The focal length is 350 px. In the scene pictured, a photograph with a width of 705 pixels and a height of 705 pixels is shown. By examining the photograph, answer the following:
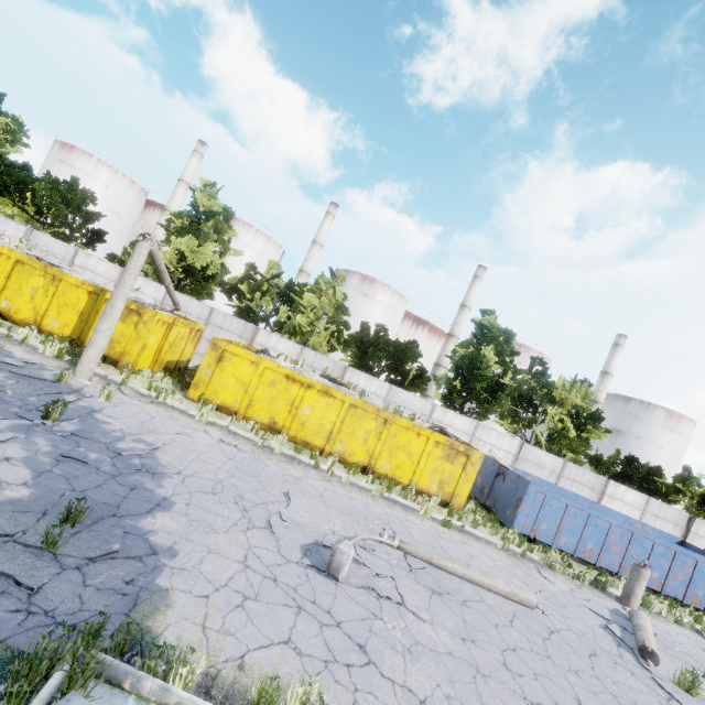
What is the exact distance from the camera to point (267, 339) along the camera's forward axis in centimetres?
2114

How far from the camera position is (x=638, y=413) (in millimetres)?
54312

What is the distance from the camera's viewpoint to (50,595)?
12.6 ft

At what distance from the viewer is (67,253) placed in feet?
68.4

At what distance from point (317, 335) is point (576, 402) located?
1867 centimetres

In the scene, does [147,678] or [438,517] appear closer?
[147,678]

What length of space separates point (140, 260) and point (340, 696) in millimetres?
11850

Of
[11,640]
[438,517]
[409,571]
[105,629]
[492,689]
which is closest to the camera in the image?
[11,640]

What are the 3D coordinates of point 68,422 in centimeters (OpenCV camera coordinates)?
(-620, 153, 770)

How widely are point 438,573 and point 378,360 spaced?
60.3 ft

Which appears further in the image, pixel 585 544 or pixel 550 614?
pixel 585 544

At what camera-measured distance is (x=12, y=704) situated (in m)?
2.82

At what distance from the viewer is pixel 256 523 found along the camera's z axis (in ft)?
23.1

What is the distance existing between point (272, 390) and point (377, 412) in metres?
4.21

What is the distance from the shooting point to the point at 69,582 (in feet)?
13.5

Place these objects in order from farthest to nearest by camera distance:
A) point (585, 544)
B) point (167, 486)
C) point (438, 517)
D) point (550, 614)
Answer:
point (585, 544) > point (438, 517) > point (550, 614) > point (167, 486)

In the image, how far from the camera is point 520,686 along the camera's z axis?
5.64 m

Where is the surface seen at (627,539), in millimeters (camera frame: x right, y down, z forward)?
(11318, 7689, 14516)

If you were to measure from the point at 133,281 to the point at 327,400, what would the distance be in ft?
25.4

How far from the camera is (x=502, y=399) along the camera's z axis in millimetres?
25109

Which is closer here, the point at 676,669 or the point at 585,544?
the point at 676,669

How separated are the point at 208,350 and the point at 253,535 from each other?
8798 mm

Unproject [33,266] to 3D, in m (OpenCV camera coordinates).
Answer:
(-12.28, -3.33, 13.58)
